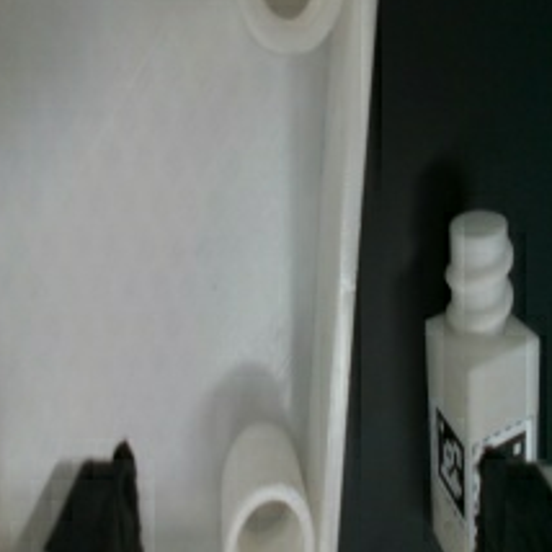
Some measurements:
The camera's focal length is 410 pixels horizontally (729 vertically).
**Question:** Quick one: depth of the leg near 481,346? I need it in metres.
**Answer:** 0.15

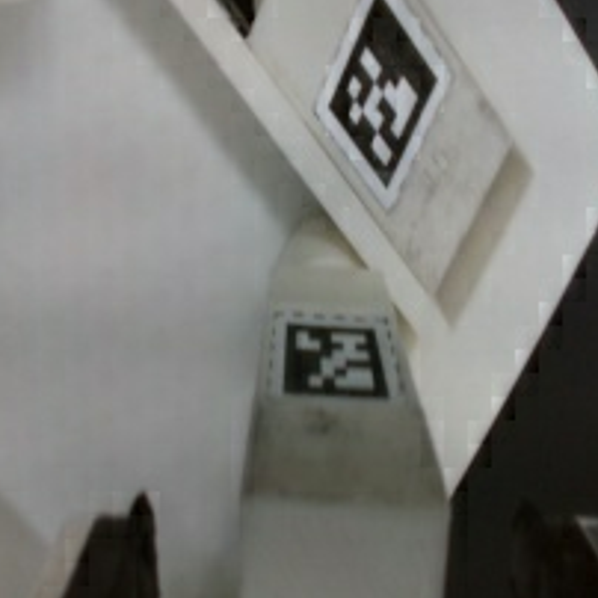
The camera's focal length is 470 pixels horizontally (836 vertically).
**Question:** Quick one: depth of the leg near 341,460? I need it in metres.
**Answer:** 0.07

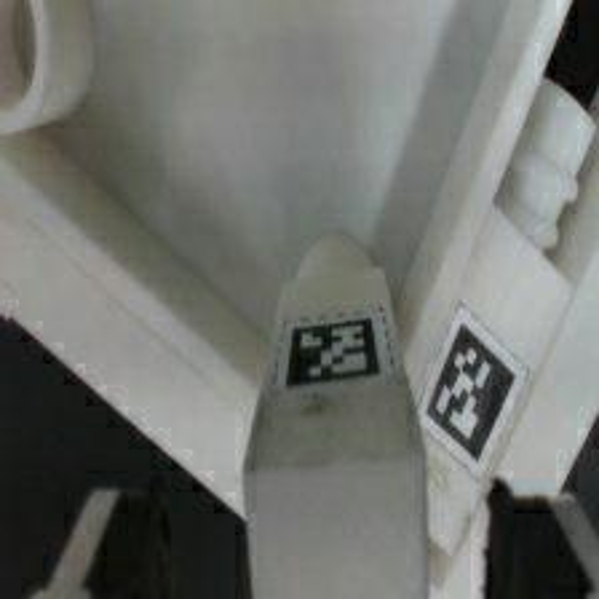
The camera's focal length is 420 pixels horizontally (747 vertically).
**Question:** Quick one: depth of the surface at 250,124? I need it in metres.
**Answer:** 0.15

